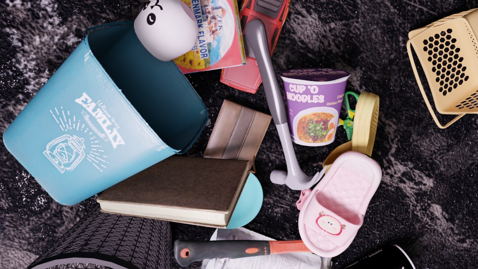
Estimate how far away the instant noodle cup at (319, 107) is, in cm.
61.4
